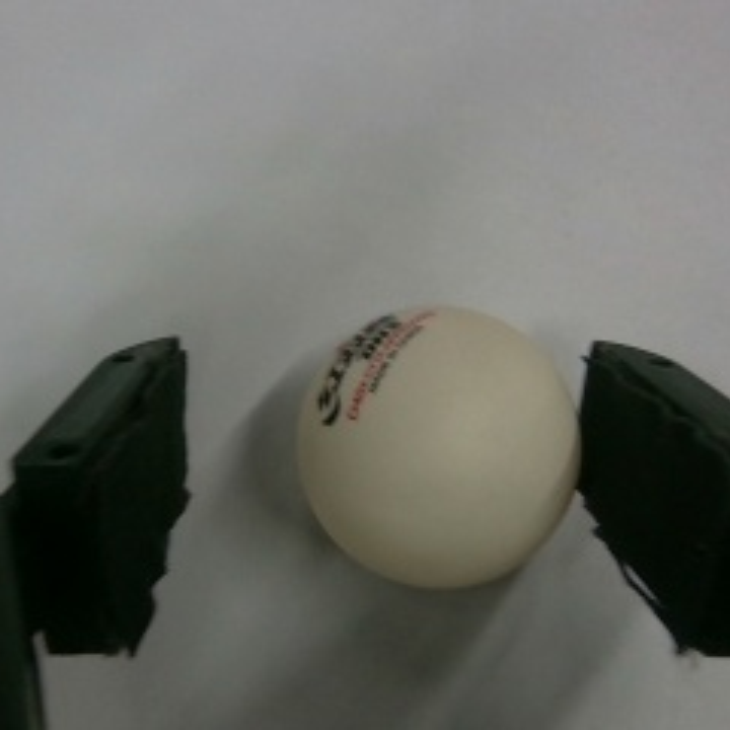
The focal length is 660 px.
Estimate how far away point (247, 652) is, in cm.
10.9
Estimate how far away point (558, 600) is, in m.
0.11
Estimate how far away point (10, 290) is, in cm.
12.8
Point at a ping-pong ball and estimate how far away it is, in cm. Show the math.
Location: (436, 433)
Opposite edges: (299, 447), (579, 447)
Span in the image = 579 - 299 = 280 px
True span: about 3.6 cm
Depth = focal length * true span / span in the image = 660 * 3.6 / 280 = 8.5 cm
